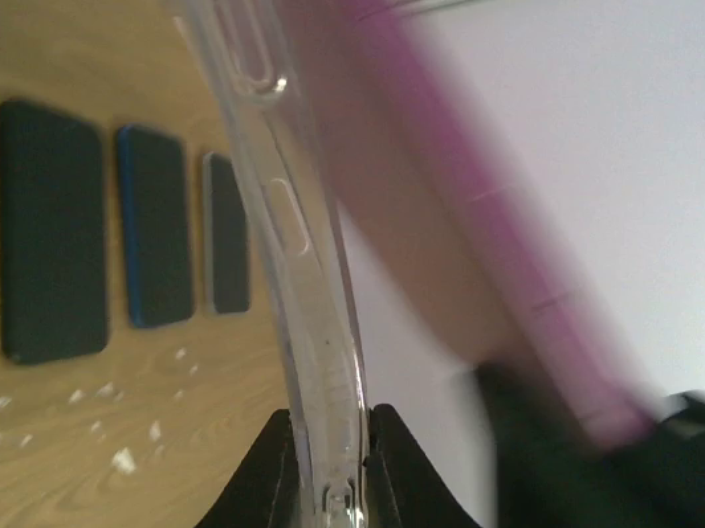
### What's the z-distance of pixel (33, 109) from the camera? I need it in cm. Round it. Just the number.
28

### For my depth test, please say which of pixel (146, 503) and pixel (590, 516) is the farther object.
pixel (146, 503)

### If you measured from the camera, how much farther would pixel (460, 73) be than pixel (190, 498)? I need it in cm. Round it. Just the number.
35

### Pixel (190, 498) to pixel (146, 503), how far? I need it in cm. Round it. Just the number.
5

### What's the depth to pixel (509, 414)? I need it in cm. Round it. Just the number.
11

